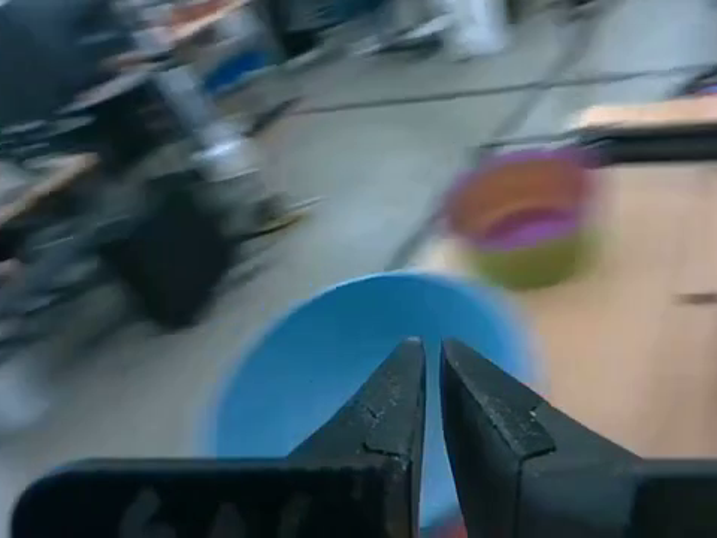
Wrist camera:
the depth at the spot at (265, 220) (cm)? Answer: Roughly 303.6 centimeters.
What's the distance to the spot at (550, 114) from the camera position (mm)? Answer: Depth: 2623 millimeters.
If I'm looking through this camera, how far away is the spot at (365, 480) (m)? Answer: It's roughly 0.035 meters from the lens.
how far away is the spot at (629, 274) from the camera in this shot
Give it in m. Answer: Depth: 0.306 meters.
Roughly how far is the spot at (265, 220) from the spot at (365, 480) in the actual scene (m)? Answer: Roughly 3.071 meters.
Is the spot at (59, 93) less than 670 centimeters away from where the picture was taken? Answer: yes
